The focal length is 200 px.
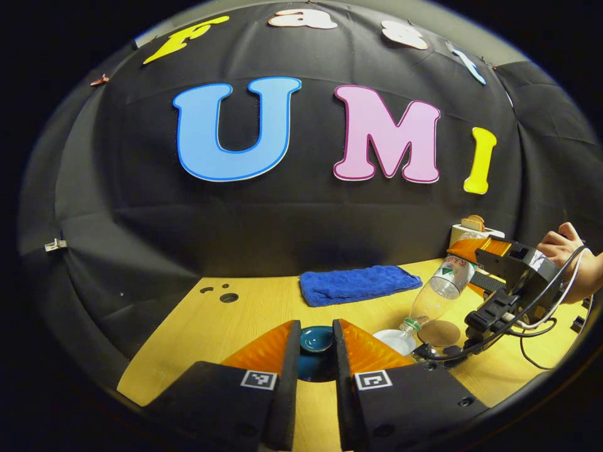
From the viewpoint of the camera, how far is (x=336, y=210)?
1.794 feet

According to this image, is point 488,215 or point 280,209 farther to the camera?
point 488,215

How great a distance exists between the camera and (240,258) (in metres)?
0.59

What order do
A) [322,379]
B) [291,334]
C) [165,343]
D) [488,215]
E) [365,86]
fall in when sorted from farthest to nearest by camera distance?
[488,215], [365,86], [165,343], [291,334], [322,379]

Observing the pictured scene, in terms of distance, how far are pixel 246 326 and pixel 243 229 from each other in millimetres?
286

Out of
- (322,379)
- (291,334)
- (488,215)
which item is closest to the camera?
(322,379)

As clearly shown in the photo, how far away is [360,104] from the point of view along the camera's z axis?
43.6 centimetres

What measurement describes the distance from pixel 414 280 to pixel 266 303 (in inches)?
16.58

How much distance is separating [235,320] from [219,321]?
0.132ft

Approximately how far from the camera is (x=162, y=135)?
0.40 m

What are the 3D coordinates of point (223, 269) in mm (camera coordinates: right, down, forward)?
(-248, 153, 602)

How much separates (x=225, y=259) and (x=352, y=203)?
0.42 meters

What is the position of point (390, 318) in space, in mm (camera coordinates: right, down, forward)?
(198, 239, 386)

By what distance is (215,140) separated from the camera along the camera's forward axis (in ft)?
1.37

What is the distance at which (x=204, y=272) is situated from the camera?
597 millimetres

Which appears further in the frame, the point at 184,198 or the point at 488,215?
the point at 488,215

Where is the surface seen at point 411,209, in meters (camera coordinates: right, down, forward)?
(0.343, -0.061, 0.569)

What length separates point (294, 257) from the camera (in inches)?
23.72

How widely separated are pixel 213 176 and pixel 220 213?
11.3 cm

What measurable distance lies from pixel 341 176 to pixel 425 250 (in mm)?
449

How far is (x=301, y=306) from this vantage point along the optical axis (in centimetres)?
47.6

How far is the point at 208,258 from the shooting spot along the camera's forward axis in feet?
1.86

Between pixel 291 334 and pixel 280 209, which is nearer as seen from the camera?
pixel 291 334
